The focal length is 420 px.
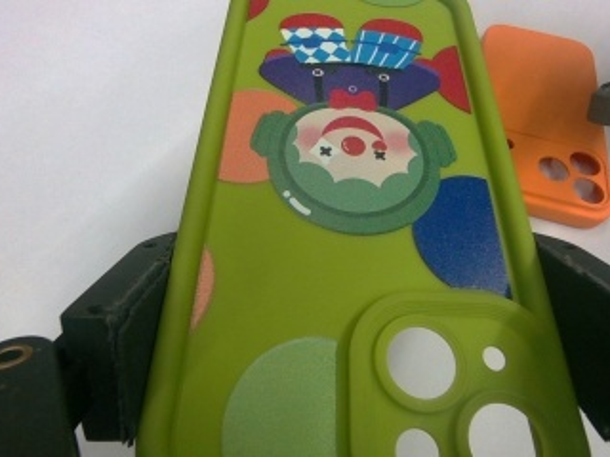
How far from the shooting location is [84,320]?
0.062 meters

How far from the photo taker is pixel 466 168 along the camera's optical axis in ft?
0.311

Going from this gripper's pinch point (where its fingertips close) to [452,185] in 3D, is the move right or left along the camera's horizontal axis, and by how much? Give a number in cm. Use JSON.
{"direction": "right", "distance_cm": 2.1}

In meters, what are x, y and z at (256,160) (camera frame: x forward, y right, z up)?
(0.094, -0.011, 0.015)

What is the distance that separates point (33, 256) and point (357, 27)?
0.175 metres

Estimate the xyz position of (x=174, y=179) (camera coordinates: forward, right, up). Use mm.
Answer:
(219, -69, 26)

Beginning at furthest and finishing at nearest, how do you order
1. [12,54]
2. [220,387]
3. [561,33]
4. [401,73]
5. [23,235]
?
[561,33]
[12,54]
[23,235]
[401,73]
[220,387]

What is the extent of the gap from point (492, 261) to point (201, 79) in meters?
0.224

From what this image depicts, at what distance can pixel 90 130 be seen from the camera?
233 mm

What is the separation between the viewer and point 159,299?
0.252ft

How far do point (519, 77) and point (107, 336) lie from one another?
0.911 ft

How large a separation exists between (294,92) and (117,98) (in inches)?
7.19

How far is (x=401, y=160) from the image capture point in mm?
95

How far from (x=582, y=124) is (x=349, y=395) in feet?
0.805

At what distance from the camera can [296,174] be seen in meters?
0.093

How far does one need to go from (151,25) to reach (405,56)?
0.227 metres

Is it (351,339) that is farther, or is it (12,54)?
(12,54)

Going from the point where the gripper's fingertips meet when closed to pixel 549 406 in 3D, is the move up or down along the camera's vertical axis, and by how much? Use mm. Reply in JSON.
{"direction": "down", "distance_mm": 23}

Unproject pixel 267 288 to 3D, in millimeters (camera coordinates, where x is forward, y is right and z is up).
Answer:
(81, -7, -12)

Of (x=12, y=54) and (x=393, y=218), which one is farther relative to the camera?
(x=12, y=54)

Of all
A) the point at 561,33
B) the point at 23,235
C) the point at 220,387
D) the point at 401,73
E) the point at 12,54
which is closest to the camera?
the point at 220,387

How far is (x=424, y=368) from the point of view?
0.581ft

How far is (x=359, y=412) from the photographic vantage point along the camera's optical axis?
6.9cm

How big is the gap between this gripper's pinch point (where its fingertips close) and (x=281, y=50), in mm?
61

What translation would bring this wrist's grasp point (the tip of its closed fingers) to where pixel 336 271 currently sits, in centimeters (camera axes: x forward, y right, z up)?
(-3.1, -0.6, -0.1)

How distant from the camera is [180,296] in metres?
0.078

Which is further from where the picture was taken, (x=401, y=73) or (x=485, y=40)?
(x=485, y=40)
